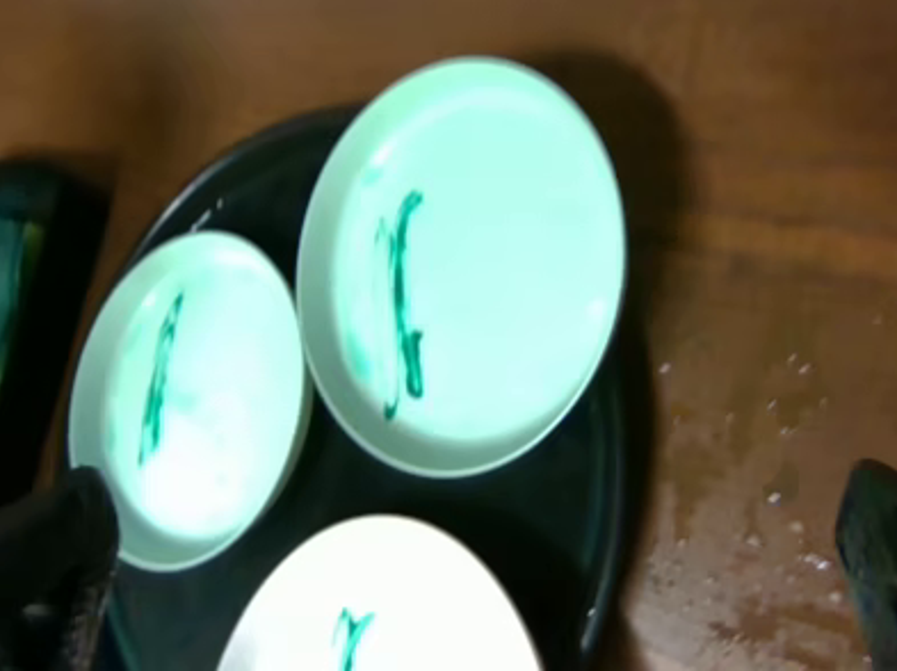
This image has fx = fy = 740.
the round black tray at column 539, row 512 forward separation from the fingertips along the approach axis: 16.8 cm.
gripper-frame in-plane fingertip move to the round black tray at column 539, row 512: 3.1 cm to the right, then 15.7 cm down.
